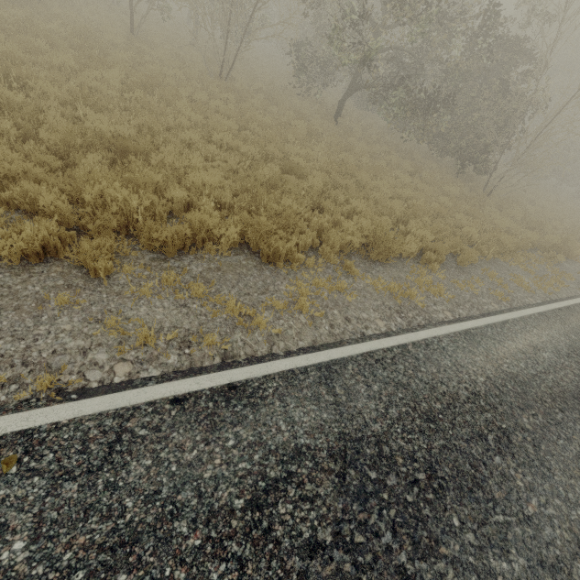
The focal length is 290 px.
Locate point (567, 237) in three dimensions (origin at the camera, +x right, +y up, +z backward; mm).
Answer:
(12839, 2411, -13542)

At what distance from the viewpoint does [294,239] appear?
574 cm

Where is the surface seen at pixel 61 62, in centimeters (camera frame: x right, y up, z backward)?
(-689, 686, -885)

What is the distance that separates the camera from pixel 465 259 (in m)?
8.13

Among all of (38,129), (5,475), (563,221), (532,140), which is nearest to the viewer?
(5,475)

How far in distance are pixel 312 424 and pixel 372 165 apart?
36.2ft

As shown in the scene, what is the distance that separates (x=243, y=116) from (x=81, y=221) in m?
9.14

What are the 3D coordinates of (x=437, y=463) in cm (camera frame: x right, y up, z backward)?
(169, -199, -336)

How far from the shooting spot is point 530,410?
4544mm

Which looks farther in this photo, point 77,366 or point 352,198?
point 352,198

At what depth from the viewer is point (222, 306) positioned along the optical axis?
4.30m

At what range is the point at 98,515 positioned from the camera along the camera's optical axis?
2170 millimetres

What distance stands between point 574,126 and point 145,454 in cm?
1908

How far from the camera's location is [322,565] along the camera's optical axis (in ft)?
7.74

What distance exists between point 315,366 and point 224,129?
308 inches

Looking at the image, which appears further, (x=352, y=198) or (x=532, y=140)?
(x=532, y=140)

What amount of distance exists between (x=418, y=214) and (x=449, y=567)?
29.0ft

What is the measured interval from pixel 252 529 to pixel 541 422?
15.0 ft

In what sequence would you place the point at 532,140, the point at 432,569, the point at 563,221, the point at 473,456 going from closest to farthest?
the point at 432,569, the point at 473,456, the point at 532,140, the point at 563,221

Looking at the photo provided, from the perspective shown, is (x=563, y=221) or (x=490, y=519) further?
(x=563, y=221)

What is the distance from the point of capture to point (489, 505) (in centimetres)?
318

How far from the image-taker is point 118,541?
2.10m

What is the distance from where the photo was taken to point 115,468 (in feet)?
7.91
